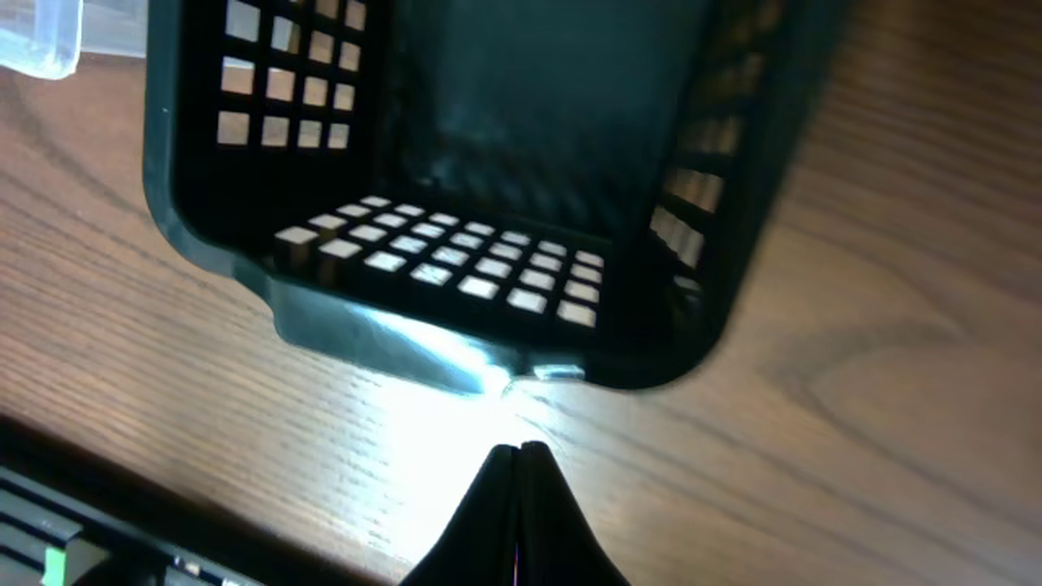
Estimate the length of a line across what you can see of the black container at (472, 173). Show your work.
True size ≈ 12.5 cm
Opposite edges: (148, 196), (772, 196)
Size in the image = 772 - 148 = 624 px
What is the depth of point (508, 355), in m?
0.104
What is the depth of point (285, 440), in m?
0.233
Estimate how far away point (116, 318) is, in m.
0.233
